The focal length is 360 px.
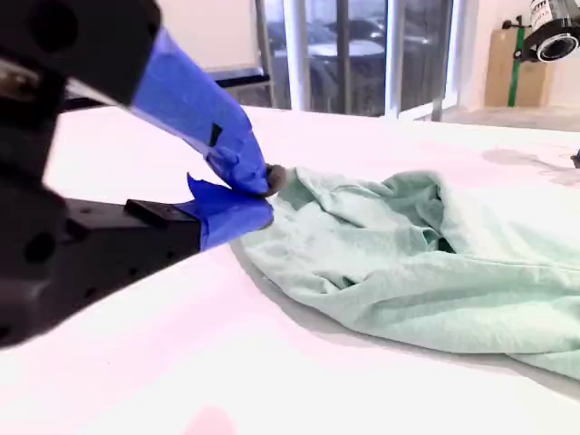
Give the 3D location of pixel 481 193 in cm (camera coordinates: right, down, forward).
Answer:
(11.1, -1.7, 20.9)

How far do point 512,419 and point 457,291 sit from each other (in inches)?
1.45

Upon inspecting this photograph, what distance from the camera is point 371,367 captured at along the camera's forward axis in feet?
0.341

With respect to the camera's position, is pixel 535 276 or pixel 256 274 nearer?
pixel 535 276

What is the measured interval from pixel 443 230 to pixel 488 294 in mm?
44

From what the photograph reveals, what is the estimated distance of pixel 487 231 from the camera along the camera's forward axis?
15.0 cm

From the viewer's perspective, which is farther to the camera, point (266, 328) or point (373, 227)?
point (373, 227)

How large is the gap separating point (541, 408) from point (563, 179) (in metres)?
0.181

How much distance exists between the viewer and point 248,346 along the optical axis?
0.378 ft

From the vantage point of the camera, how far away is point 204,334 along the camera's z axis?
4.81 inches

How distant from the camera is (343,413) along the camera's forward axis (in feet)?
0.300

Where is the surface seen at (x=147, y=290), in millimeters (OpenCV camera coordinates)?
(-61, 28, 148)

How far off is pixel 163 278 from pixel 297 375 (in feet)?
0.262

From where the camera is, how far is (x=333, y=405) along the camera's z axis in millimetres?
94

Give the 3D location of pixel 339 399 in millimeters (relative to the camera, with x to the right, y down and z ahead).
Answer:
(12, 48, 95)

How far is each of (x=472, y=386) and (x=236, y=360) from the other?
0.221ft

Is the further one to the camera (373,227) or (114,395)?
(373,227)

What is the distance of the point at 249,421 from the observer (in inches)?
3.60

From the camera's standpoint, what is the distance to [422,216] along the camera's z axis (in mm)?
175

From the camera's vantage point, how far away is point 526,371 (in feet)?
0.322

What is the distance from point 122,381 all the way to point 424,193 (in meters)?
0.154
